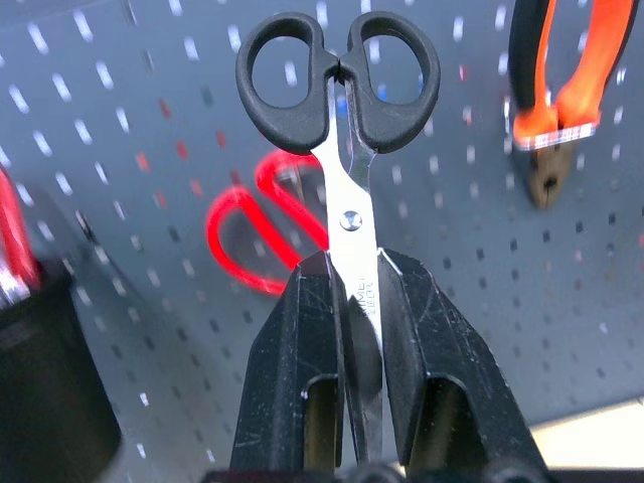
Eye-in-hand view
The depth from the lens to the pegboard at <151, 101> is 8 in.
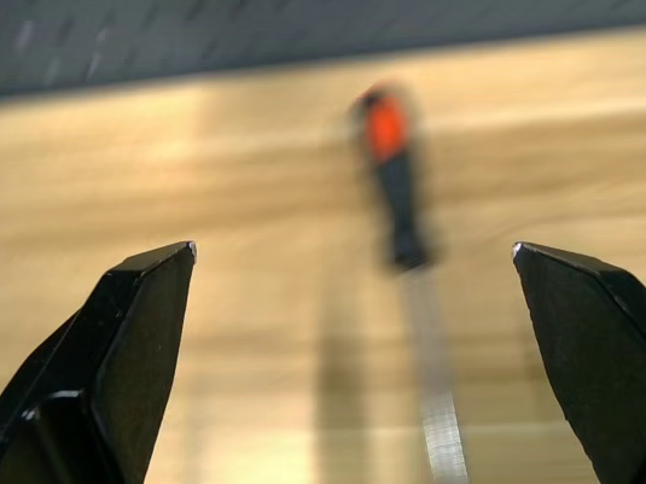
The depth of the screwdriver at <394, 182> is 8 in.
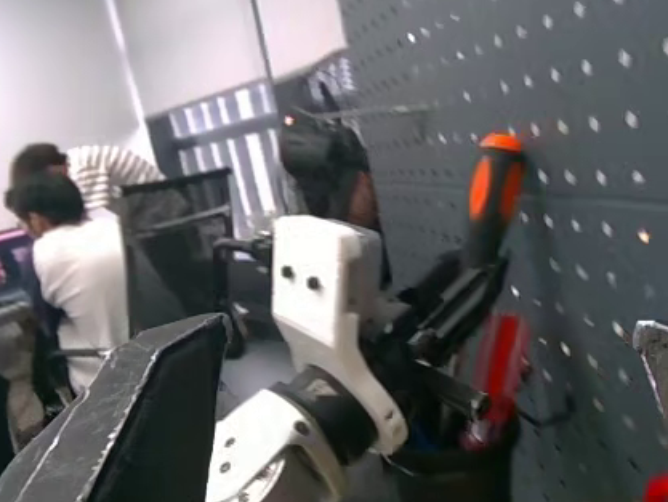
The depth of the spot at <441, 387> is 13 in.
